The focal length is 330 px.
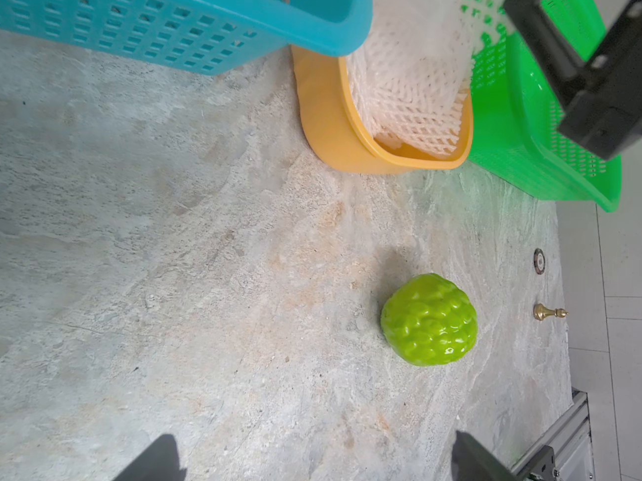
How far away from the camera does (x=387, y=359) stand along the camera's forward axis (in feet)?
1.000

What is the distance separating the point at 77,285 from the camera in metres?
0.167

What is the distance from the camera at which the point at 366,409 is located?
283mm

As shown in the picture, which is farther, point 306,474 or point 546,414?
point 546,414

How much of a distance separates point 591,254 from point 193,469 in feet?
2.397

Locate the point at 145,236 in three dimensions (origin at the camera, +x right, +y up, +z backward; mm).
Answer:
(-100, 2, -188)

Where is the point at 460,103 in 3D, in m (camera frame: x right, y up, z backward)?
(0.120, 0.111, -0.294)

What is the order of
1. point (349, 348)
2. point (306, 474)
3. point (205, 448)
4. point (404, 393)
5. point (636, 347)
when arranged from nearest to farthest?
1. point (205, 448)
2. point (306, 474)
3. point (349, 348)
4. point (404, 393)
5. point (636, 347)

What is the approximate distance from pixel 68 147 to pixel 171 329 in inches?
4.11

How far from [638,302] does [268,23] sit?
29.26 inches

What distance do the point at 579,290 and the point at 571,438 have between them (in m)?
0.249

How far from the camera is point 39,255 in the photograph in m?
0.159

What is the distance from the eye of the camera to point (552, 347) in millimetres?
553

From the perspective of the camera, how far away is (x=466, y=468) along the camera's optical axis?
0.266ft

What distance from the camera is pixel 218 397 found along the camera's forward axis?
20.5 centimetres

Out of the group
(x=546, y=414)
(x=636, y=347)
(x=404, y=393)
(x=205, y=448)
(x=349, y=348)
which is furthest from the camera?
(x=636, y=347)

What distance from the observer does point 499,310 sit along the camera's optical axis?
1.472 ft

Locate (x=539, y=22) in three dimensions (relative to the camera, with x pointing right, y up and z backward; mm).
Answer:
(127, 119, -200)

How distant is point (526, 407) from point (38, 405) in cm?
56.2

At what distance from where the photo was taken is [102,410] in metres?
0.168

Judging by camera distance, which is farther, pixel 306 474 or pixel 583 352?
pixel 583 352

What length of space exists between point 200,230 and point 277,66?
0.439ft

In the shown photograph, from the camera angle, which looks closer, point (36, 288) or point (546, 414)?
point (36, 288)
